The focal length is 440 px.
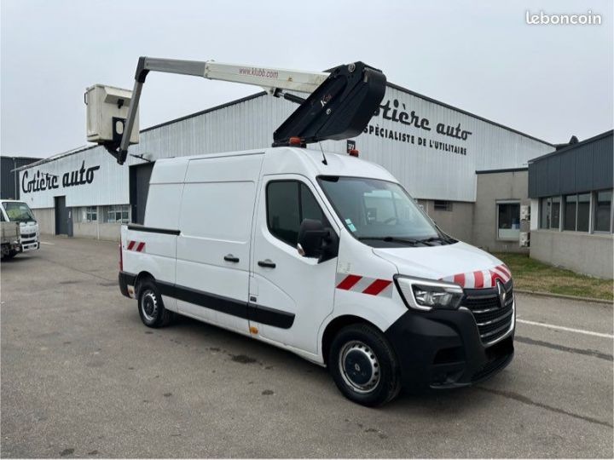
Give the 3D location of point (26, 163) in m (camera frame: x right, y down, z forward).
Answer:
(-32.26, -7.61, 50.41)

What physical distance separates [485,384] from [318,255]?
2.22 meters

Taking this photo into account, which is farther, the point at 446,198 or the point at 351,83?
the point at 446,198

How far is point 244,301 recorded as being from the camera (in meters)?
5.01

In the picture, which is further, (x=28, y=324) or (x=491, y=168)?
(x=491, y=168)

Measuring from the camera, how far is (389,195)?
492cm

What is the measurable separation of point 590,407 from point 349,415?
225cm

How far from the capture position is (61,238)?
30.4m

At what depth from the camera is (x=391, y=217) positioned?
461 centimetres

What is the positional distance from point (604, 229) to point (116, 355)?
11788 mm

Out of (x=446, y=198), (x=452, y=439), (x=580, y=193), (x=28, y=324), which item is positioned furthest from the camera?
(x=446, y=198)

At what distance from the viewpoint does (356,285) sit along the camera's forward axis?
393 centimetres

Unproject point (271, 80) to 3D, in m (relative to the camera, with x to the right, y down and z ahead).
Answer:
(-0.49, -2.07, 6.06)

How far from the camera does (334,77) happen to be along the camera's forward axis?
517 cm

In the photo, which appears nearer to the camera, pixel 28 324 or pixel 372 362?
pixel 372 362

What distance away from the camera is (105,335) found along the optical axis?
6.21m

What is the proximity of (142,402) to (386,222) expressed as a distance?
290cm

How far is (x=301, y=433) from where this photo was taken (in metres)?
3.51

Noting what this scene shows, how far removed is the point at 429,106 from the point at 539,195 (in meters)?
5.95

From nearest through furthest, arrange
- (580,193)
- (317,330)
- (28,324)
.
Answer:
(317,330) < (28,324) < (580,193)

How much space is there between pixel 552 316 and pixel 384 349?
5.14 metres

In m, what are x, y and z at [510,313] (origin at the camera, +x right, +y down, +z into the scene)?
(1.99, 0.82, 4.28)

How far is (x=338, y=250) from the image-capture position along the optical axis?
4094 millimetres
